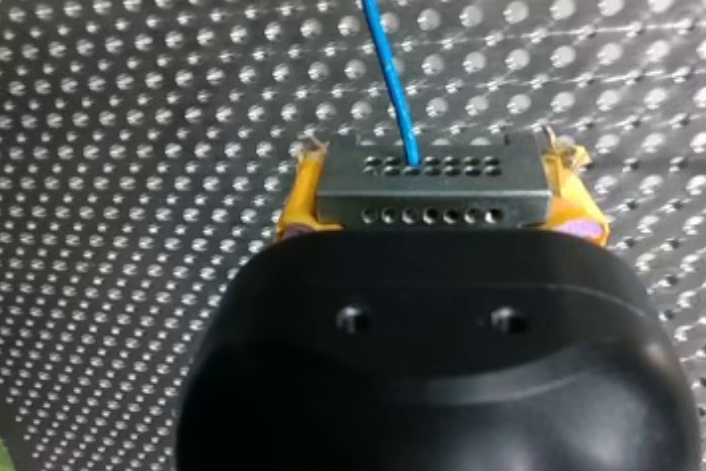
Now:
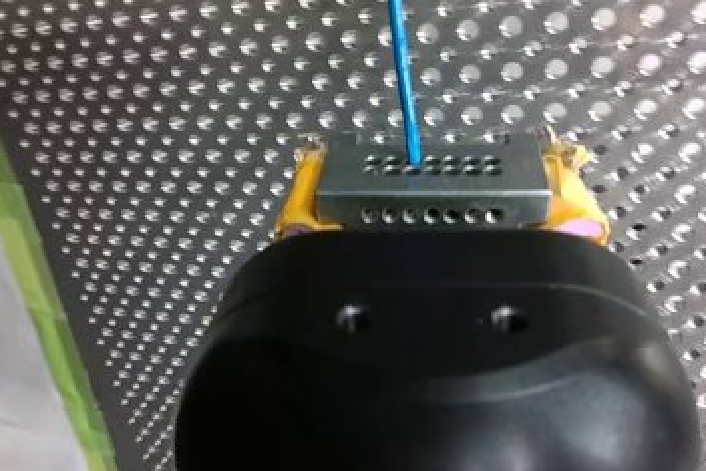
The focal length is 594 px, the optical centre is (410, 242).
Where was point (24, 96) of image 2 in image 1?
out of view
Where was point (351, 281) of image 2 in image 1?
on the gripper
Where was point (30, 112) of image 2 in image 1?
out of view
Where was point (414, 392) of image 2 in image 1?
on the gripper
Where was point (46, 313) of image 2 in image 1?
out of view
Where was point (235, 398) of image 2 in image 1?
on the gripper
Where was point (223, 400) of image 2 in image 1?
on the gripper
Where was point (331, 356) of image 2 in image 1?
on the gripper
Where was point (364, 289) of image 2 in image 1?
on the gripper
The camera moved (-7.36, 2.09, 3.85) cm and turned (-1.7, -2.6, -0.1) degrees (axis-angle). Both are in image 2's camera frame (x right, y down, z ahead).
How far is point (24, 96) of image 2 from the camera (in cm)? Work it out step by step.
Match in image 1: out of view, so can't triangulate
Depth by eye ≈ 39.2 cm
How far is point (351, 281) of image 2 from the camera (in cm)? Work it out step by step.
Match in image 1: it moves with the camera, so can't triangulate
Depth by eye ≈ 8.6 cm
